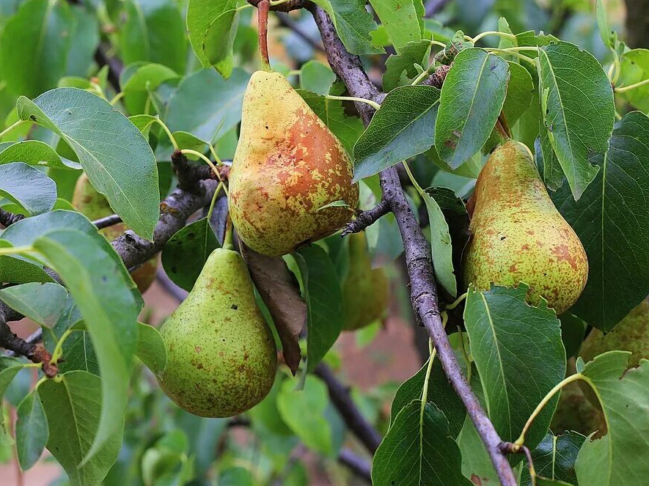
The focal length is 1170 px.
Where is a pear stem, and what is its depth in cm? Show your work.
Location: (263, 33)
Opposite edges: (262, 0), (265, 70)
Apparent span = √((265 - 262)² + (70 - 0)²) = 70 px
Physical span ≈ 3.7 cm
Distance from the camera = focal length × physical span / apparent span = 1170 × 3.7 / 70 = 61.8 cm
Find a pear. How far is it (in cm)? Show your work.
Location: (287, 171)
Opposite edges: (272, 72), (297, 247)
Apparent span = √((297 - 272)² + (247 - 72)²) = 177 px
Physical span ≈ 8.6 cm
Distance from the camera = focal length × physical span / apparent span = 1170 × 8.6 / 177 = 56.8 cm
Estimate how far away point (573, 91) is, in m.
0.56
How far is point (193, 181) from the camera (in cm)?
69.3
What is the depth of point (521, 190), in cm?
57.5
